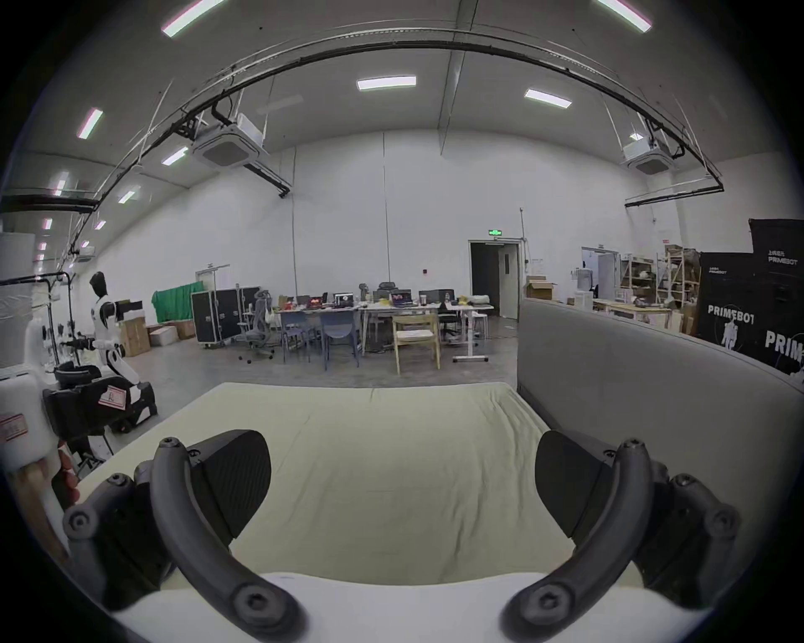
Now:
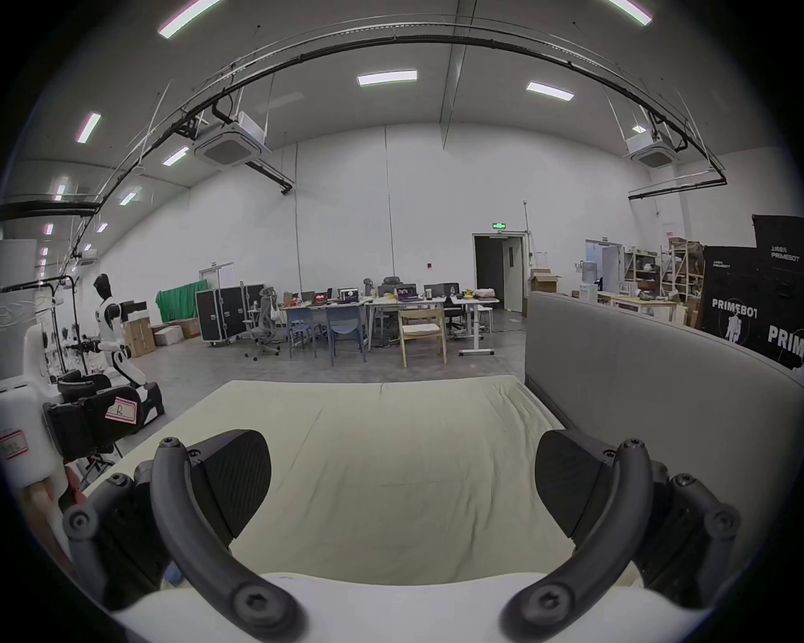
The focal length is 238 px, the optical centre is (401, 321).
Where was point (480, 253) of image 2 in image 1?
[476, 259]
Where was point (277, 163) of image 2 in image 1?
[275, 166]
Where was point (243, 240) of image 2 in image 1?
[240, 242]
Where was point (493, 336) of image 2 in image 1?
[487, 343]
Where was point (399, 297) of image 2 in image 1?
[394, 303]
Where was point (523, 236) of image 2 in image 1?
[519, 243]
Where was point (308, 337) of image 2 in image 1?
[303, 341]
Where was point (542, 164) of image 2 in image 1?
[539, 171]
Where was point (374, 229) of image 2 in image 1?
[370, 234]
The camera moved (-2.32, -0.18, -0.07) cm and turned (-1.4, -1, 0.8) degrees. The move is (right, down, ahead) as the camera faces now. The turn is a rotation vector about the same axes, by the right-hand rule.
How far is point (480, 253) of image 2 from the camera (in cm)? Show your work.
Match in image 1: (476, 259)
Lens distortion: small
With the camera's turn undone = (476, 259) rotated by (1.4, 1, -0.8) degrees = (480, 251)
Parallax in y = 251 - 253 = -2 px, too small to triangulate
Depth by eye ≈ 657.0 cm
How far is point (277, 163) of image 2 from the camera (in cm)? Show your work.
Match in image 1: (275, 166)
Lens distortion: too large to triangulate
Depth by eye ≈ 547.2 cm
